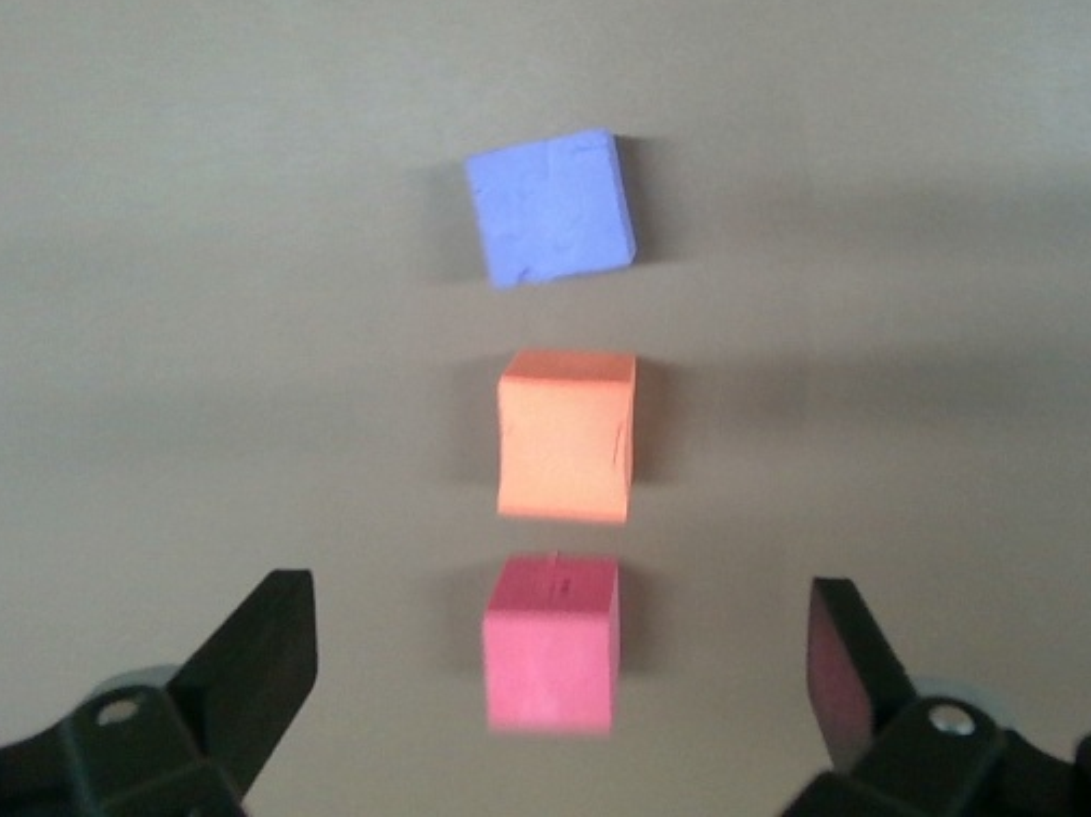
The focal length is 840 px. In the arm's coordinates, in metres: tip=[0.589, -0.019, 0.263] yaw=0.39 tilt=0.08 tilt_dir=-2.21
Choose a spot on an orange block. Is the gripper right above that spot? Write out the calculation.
Orange block: at (562, 400)
Spot straight below the gripper: (626, 386)
Offset right in the image: about -0.028 m
Offset up in the image: about -0.005 m
Image right, in the arm's axes = (cos(yaw), sin(yaw)) = (cos(0.39), sin(0.39)) = (0.925, 0.380)
Image up, in the arm's axes = (-sin(yaw), cos(yaw)) = (-0.380, 0.925)
Move = offset right * image right + offset up * image up = -0.028 * (0.925, 0.380) + (-0.005) * (-0.380, 0.925) = (-0.024, -0.015) m
New position = tip + move = (0.589, -0.019) + (-0.024, -0.015) = (0.565, -0.034) m
Distance to move = sqrt((-0.024)^2 + (-0.015)^2) = 0.028 m
Lined up (within 0.02 m)? 0.028 >= 0.02, so no
